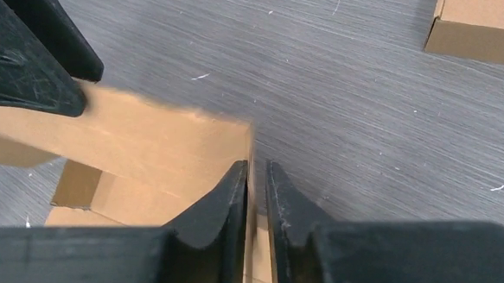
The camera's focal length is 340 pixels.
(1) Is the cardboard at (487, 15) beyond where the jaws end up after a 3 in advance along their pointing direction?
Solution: Yes
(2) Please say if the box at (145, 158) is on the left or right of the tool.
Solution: Confirmed: left.
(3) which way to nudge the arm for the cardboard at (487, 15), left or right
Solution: Right.
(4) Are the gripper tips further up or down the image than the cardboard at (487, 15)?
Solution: In the image, the gripper tips appear further down.
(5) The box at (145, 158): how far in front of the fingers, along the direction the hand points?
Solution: Close to 26 mm.
